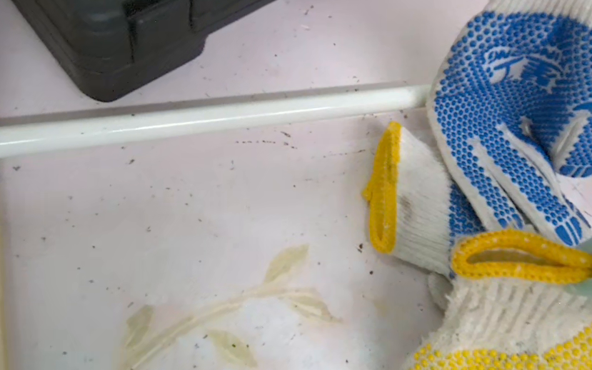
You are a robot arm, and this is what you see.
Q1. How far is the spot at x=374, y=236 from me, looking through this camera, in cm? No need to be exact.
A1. Around 26 centimeters.

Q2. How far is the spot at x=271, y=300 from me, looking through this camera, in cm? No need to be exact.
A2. Around 24 centimeters.

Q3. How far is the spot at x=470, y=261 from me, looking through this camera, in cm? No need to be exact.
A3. Around 16 centimeters.

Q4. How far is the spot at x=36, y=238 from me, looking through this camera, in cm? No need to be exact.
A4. Around 22 centimeters.

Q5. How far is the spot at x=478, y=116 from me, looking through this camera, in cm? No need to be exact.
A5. Around 29 centimeters.

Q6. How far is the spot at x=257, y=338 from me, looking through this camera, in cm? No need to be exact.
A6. Around 23 centimeters.

